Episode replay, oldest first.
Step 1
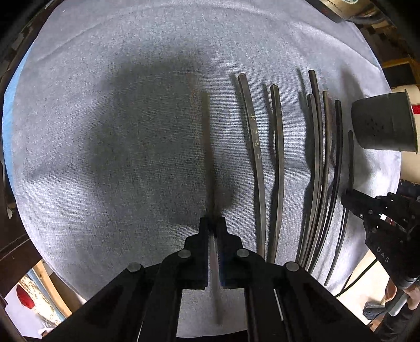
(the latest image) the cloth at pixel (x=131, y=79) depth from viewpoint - 0.09 m
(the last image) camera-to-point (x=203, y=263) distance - 0.07 m
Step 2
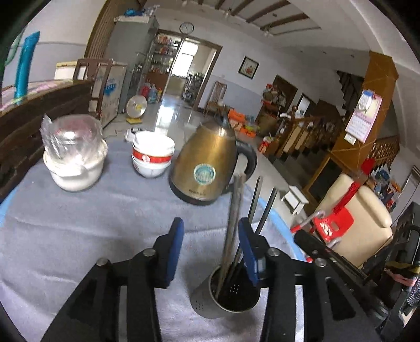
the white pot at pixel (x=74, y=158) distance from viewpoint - 0.24 m
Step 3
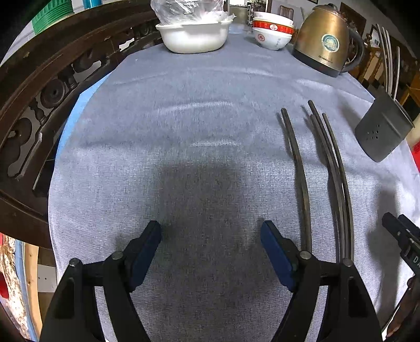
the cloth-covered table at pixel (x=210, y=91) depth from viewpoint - 0.20 m
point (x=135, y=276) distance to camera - 0.06 m
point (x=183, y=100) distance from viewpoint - 0.19 m
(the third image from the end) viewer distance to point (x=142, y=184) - 0.10 m
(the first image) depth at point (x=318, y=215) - 0.13 m
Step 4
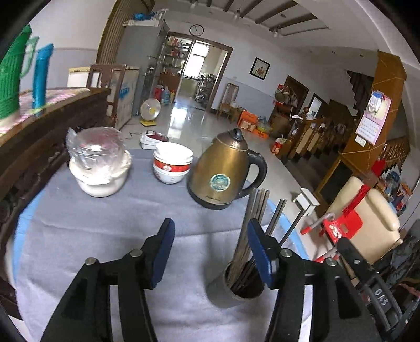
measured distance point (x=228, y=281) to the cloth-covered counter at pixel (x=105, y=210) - 0.33 m
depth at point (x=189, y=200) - 0.48 m
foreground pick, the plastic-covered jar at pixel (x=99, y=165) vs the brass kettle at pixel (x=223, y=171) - The plastic-covered jar
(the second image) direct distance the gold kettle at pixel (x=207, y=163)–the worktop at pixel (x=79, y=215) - 0.33 m
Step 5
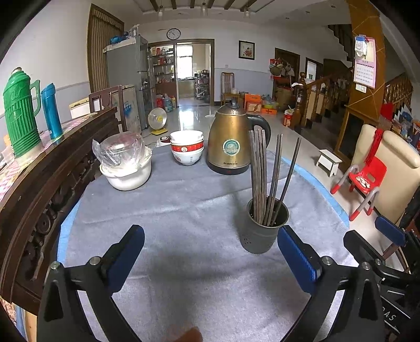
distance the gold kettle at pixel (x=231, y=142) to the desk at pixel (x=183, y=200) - 0.22 m
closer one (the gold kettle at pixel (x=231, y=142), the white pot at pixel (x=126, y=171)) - The white pot
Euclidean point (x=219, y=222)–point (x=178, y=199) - 0.14 m
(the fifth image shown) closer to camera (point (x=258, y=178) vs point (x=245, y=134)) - Point (x=258, y=178)
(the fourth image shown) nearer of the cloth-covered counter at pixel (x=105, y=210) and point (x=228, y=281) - Point (x=228, y=281)
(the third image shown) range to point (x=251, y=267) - 0.11 m
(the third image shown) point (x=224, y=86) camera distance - 0.20 m
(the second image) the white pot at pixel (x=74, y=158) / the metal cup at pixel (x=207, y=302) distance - 0.36 m
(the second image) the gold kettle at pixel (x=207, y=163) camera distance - 0.38 m
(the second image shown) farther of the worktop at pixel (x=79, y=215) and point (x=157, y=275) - The worktop at pixel (x=79, y=215)
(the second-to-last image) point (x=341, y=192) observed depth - 1.38 m
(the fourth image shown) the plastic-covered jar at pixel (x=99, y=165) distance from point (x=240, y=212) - 0.43 m
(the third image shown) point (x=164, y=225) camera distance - 0.12 m
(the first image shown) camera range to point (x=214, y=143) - 0.11 m
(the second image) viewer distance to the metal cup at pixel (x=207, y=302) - 0.18 m
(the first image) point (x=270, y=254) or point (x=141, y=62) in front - Point (x=141, y=62)
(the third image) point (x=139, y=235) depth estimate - 0.12 m
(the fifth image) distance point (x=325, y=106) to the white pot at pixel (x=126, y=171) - 3.67 m
